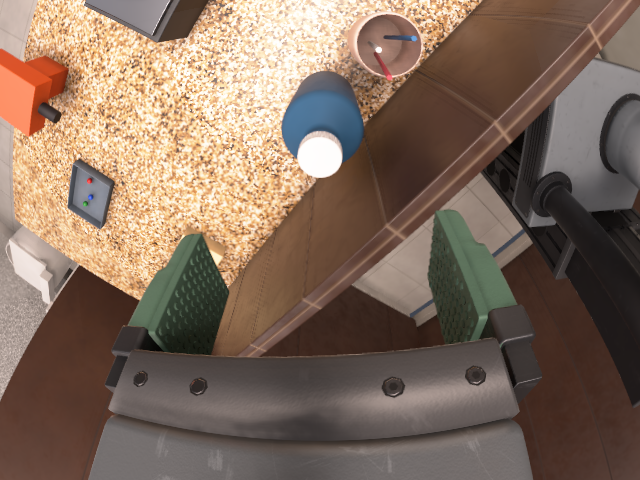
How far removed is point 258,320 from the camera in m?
0.394

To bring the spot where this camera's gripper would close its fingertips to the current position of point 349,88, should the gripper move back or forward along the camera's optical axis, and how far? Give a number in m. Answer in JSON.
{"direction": "forward", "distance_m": 0.207}

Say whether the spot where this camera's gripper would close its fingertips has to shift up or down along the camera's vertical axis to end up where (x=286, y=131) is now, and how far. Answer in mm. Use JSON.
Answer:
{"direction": "up", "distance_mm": 112}

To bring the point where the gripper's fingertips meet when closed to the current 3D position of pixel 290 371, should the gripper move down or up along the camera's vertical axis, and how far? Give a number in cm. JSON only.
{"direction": "down", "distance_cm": 2.2}

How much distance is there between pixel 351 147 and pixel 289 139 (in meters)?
0.061

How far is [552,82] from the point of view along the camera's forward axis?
16.2 centimetres

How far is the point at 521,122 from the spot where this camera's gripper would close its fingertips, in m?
0.185

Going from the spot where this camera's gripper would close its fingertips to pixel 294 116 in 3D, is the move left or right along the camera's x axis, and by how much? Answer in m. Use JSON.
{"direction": "left", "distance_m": 0.024}

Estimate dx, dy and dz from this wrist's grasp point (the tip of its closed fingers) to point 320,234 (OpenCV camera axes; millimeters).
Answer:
(1, -14, 232)

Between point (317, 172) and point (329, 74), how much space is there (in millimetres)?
189

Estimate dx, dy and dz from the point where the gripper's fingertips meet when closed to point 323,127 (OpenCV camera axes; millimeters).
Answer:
(3, -106, 128)

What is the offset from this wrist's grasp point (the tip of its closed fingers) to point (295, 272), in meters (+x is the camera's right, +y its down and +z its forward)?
(-0.029, 0.032, 0.238)

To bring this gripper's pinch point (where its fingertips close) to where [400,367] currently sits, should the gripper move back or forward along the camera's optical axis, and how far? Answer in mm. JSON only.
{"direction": "back", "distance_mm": 71}

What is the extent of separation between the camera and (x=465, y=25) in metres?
0.310

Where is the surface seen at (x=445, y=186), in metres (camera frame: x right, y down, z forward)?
(0.097, -0.042, 0.225)

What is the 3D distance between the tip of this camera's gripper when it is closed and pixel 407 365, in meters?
0.076

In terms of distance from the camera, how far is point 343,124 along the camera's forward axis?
270 mm

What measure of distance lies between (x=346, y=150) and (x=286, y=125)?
63 mm

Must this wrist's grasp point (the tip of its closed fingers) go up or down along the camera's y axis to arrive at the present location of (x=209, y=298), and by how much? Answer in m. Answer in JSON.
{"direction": "down", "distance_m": 0.018}

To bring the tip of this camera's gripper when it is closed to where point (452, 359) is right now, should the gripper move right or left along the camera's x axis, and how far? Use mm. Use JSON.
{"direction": "right", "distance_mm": 29}
